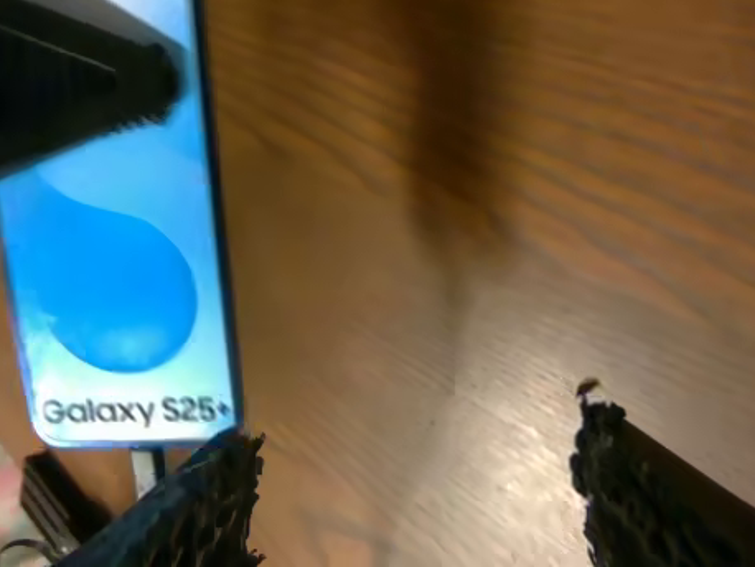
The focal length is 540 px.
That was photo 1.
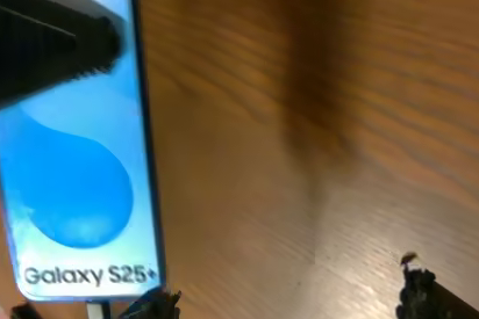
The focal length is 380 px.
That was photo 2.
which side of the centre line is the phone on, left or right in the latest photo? Left
